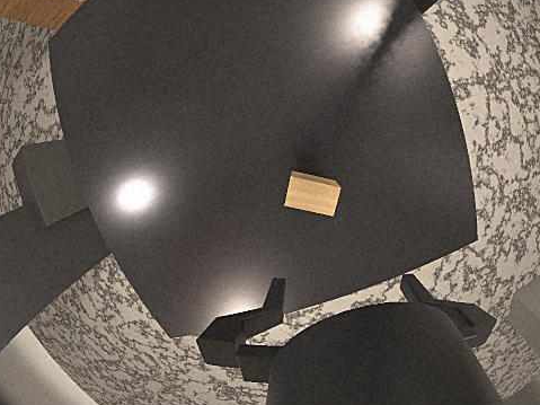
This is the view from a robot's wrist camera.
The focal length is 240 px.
Question: depth of the block at [312, 193]
In millimeters, please. A rough figure will do. Leave out the unit.
Answer: 319

Question: How far into the scene is the surface at [77, 117], counting from the camera (millimeters)? A rough figure will do. Leave out the unit.
Answer: 386

Question: I'd like the distance from the camera to the surface at [462, 253]. In millimeters, please. A rough figure will do. Leave out the unit.
Answer: 1072

Question: At what distance from the camera does the surface at [211, 116] appear (millimeters)? A rough figure will do. Leave out the unit.
Answer: 362

Question: The surface at [95, 188] — depth (millimeters)? A rough figure will do. Leave out the unit.
Answer: 421

Question: Could you figure out which of the surface at [166, 295] and the surface at [134, 311] is farther away?
Answer: surface at [134, 311]

